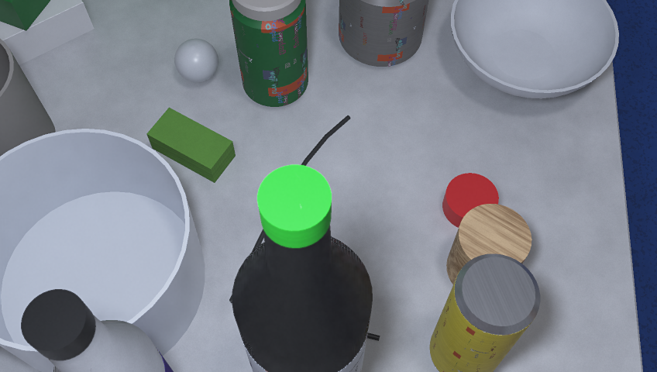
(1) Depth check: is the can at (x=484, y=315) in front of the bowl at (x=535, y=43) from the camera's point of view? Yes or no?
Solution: Yes.
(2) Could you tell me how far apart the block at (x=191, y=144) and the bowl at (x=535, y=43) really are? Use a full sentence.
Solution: The straight-line distance between the block at (x=191, y=144) and the bowl at (x=535, y=43) is 34.0 cm.
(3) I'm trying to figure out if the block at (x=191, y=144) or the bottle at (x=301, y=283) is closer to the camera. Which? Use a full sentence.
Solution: Of the block at (x=191, y=144) and the bottle at (x=301, y=283), nearest the camera position is the bottle.
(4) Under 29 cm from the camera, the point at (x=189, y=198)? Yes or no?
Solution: No.
